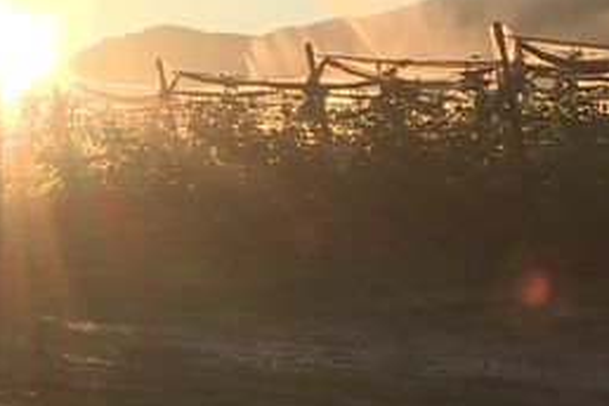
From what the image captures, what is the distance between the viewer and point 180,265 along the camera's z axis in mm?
16669

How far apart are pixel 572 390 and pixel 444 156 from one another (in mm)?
6591

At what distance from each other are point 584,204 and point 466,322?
2719 millimetres

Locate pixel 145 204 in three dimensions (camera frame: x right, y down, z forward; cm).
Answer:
(-238, 2, 1890)

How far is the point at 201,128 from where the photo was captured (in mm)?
19900

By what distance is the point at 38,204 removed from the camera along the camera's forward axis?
2110 centimetres

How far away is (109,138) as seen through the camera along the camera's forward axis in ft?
71.8

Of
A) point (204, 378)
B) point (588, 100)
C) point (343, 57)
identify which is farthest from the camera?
point (343, 57)

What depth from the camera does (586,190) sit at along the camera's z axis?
15.0 meters

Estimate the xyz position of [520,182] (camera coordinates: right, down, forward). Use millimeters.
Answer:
(2619, -248, 15590)

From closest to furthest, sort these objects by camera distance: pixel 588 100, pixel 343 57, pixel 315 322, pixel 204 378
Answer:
1. pixel 204 378
2. pixel 315 322
3. pixel 588 100
4. pixel 343 57

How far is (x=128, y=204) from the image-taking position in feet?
63.1

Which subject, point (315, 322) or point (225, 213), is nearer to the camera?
point (315, 322)

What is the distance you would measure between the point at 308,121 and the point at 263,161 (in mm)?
938

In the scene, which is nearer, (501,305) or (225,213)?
(501,305)

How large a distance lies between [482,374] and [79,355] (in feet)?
12.7

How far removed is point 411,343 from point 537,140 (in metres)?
4.67

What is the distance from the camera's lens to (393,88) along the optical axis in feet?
57.1

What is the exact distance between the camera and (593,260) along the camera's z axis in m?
14.5

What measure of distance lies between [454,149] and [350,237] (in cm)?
175

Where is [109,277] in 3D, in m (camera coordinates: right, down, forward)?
(-2.52, 0.96, 16.43)

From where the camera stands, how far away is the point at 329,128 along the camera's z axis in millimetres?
18333
